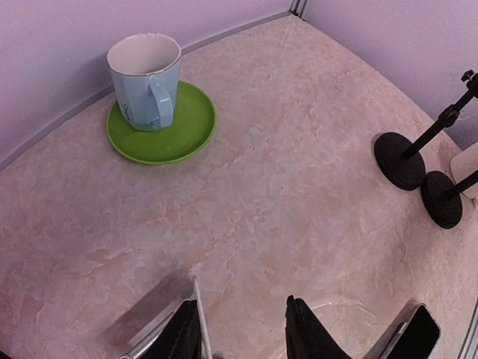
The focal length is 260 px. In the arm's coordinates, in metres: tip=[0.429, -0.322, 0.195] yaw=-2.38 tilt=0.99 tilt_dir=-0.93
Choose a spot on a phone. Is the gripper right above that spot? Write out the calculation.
Phone: at (415, 336)
Spot straight below the gripper: (211, 315)
Error right in the picture ~ 0.262 m
Error up in the picture ~ -0.062 m
Picture right, in the arm's axes = (cos(yaw), sin(yaw)) = (cos(-2.38), sin(-2.38)) = (-0.724, -0.690)
Picture up, in the arm's axes = (-sin(yaw), cos(yaw)) = (0.690, -0.724)
Move = error right * picture right + error up * picture up = 0.262 * (-0.724, -0.690) + (-0.062) * (0.690, -0.724) = (-0.232, -0.136) m
New position = tip + move = (0.429, -0.322) + (-0.232, -0.136) = (0.197, -0.458) m
Length of the move = sqrt((-0.232)**2 + (-0.136)**2) = 0.269 m
Lined up (within 0.02 m)? 0.269 >= 0.02, so no
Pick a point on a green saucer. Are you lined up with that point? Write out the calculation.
Green saucer: at (169, 145)
Spot straight below the gripper: (211, 315)
Error right in the picture ~ -0.061 m
Error up in the picture ~ 0.203 m
Picture right, in the arm's axes = (cos(yaw), sin(yaw)) = (cos(-2.38), sin(-2.38)) = (-0.724, -0.690)
Picture up, in the arm's axes = (-sin(yaw), cos(yaw)) = (0.690, -0.724)
Move = error right * picture right + error up * picture up = -0.061 * (-0.724, -0.690) + 0.203 * (0.690, -0.724) = (0.184, -0.105) m
New position = tip + move = (0.429, -0.322) + (0.184, -0.105) = (0.613, -0.427) m
Length of the move = sqrt(0.184**2 + (-0.105)**2) = 0.212 m
Lined up (within 0.02 m)? 0.212 >= 0.02, so no
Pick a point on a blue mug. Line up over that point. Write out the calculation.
Blue mug: at (143, 61)
Spot straight below the gripper: (211, 315)
Error right in the picture ~ -0.101 m
Error up in the picture ~ 0.269 m
Picture right, in the arm's axes = (cos(yaw), sin(yaw)) = (cos(-2.38), sin(-2.38)) = (-0.724, -0.690)
Picture up, in the arm's axes = (-sin(yaw), cos(yaw)) = (0.690, -0.724)
Move = error right * picture right + error up * picture up = -0.101 * (-0.724, -0.690) + 0.269 * (0.690, -0.724) = (0.259, -0.125) m
New position = tip + move = (0.429, -0.322) + (0.259, -0.125) = (0.688, -0.447) m
Length of the move = sqrt(0.259**2 + (-0.125)**2) = 0.288 m
Lined up before the move (within 0.02 m)? 0.288 >= 0.02, so no
